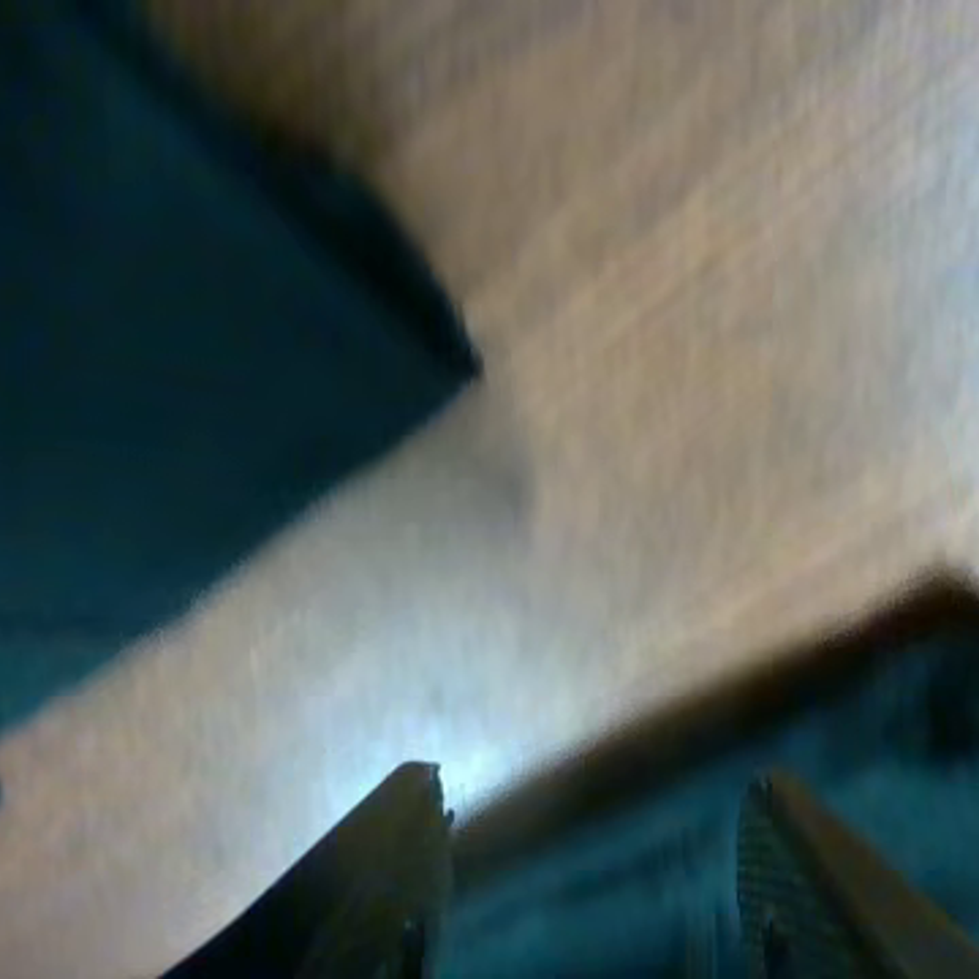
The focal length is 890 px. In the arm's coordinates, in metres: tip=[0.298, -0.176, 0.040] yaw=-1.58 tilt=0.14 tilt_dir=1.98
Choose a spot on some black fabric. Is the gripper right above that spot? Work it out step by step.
Black fabric: at (93, 324)
Going straight down, the gripper lands at: (631, 567)
Gap right in the image ≈ -0.079 m
Gap up in the image ≈ 0.036 m
Image right, in the arm's axes = (cos(yaw), sin(yaw)) = (cos(-1.58), sin(-1.58)) = (-0.009, -1.000)
Image up, in the arm's axes = (-sin(yaw), cos(yaw)) = (1.000, -0.009)
Move = gap right × image right + gap up × image up = -0.079 × (-0.009, -1.000) + 0.036 × (1.000, -0.009) = (0.037, 0.079) m
New position = tip + move = (0.298, -0.176) + (0.037, 0.079) = (0.335, -0.097) m
Distance to move = √(0.037² + 0.079²) = 0.087 m
Lined up (within 0.02 m)? 0.087 ≥ 0.02, so no
